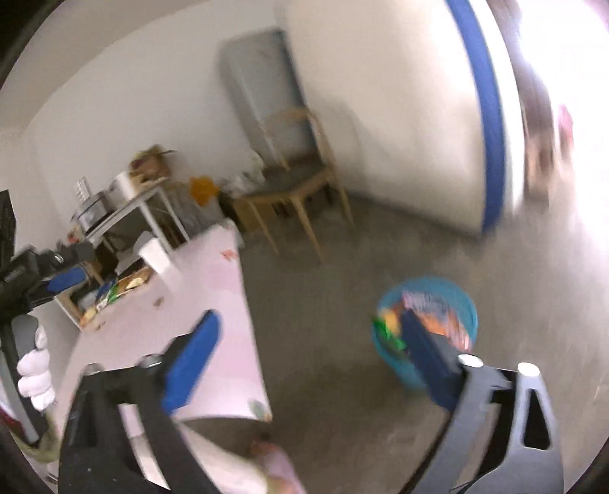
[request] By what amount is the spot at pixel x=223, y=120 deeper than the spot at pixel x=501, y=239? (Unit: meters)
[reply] 1.239 m.
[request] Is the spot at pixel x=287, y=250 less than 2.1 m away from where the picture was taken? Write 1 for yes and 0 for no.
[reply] 1
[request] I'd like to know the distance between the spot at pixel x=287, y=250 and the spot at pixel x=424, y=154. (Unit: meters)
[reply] 0.937 m.
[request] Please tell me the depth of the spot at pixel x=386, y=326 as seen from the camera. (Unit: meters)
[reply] 0.475 m.
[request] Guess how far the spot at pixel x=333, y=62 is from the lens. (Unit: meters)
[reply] 1.098 m.
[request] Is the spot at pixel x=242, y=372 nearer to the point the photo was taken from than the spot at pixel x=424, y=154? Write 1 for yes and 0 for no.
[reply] 1
